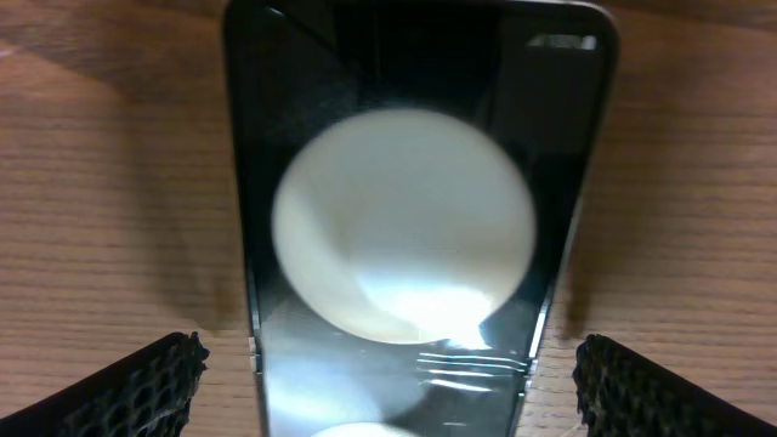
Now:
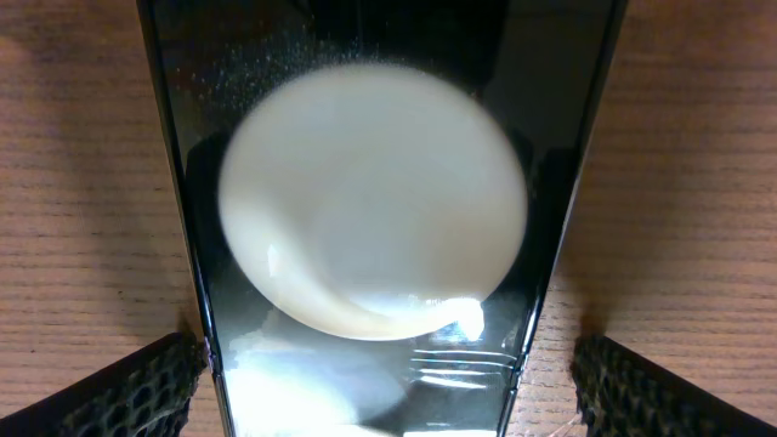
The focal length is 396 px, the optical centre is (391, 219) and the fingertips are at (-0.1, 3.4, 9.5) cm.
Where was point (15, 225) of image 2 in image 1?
[92, 236]
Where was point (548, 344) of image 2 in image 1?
[554, 352]
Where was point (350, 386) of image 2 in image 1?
[373, 386]
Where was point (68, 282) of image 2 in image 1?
[132, 287]
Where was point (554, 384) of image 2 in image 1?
[560, 390]
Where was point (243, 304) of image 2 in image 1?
[285, 307]
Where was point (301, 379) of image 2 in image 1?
[332, 378]
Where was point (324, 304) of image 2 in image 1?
[356, 309]
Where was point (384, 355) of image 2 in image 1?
[406, 357]
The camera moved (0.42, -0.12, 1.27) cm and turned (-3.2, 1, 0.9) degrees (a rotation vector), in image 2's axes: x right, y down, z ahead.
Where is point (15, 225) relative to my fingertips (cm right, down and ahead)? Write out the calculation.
Match in image 1: (92, 236)
Lens distortion: small
With the camera's turn undone = (92, 236) rotated by (3.2, -1, -0.9) degrees = (82, 219)
Parallax in x = 82 − 15 = 67 px
Pixels from centre = 82 − 391 = -309 px
Depth = (focal length × move right − pixels from centre × move ahead) ÷ parallax = (396 × 0.42 − (-309) × 1.27) ÷ 67 = (166.32 − (-392.43)) ÷ 67 = 558.75 ÷ 67 = 8.3 cm
Right of the camera = (x − centre x) × depth ÷ focal length = (15 − 391) × 8.3 ÷ 396 = -7.9 cm
Down from the camera = (y − centre y) × depth ÷ focal length = (225 − 219) × 8.3 ÷ 396 = 0.1 cm
Offset = (right, down, depth) − fingertips = (-7.9, 0.1, 8.3) − (-0.1, 3.4, 9.5) = (-7.8, -3.3, -1.2) cm
Would closing now pinch that exact spot? no
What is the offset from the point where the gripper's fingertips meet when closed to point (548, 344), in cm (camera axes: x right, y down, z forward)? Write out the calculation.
Match in image 1: (554, 352)
Lens distortion: small
With the camera's turn undone = (554, 352) rotated by (3.2, -1, -0.9) degrees = (545, 325)
Parallax in y = 325 − 344 = -19 px
Pixels from centre = 325 − 219 = 106 px
Depth = (focal length × move down − pixels from centre × move ahead) ÷ parallax = (396 × (-0.12) − 106 × 1.27) ÷ (-19) = (-47.52 − 134.62) ÷ (-19) = -182.14 ÷ (-19) = 9.6 cm
Right of the camera = (x − centre x) × depth ÷ focal length = (548 − 391) × 9.6 ÷ 396 = 3.8 cm
Down from the camera = (y − centre y) × depth ÷ focal length = (344 − 219) × 9.6 ÷ 396 = 3.0 cm
Offset = (right, down, depth) − fingertips = (3.8, 3.0, 9.6) − (-0.1, 3.4, 9.5) = (3.9, -0.4, 0.1) cm
Would closing now pinch that exact spot? maybe
